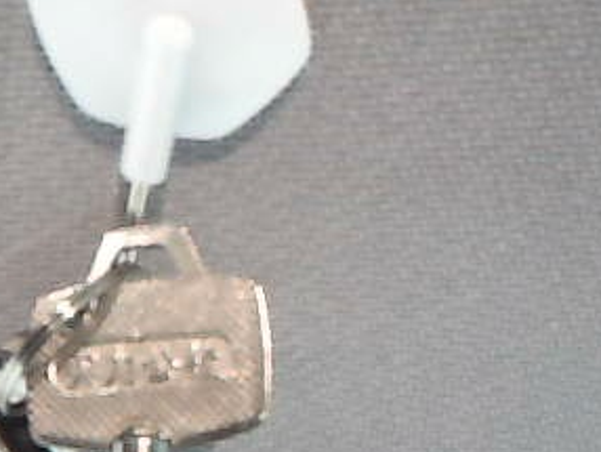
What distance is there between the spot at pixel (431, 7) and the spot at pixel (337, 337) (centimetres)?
5.3 cm
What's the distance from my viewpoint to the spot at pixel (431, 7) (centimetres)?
10.8 cm
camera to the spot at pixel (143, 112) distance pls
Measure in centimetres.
11.0 cm
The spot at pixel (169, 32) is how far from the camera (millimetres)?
105 mm
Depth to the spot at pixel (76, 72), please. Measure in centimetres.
10.9 cm
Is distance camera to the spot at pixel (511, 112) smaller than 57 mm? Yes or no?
no
